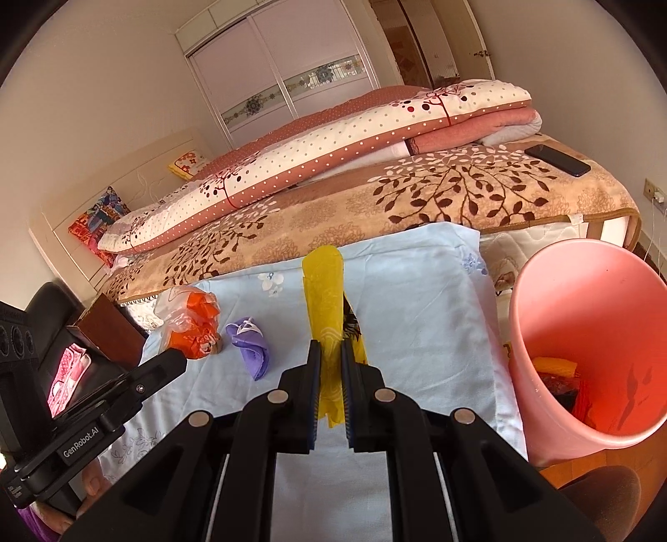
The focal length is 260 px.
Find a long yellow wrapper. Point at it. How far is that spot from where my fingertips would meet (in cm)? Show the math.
Where the fingertips would meet: pixel (333, 354), depth ≈ 12.9 cm
Long yellow wrapper: pixel (323, 288), depth ≈ 13.0 cm
Forward = object depth - fingertip depth = 13.0 - 12.9 = 0.1 cm
Right of the fingertips ≈ -0.5 cm
Down from the fingertips ≈ -3.4 cm
Total distance = √(forward² + right² + down²) = √(0.1² + (-0.5)² + (-3.4)²) = 3.4 cm
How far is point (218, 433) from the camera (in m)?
0.065
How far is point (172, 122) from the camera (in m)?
1.648
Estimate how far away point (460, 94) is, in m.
0.402
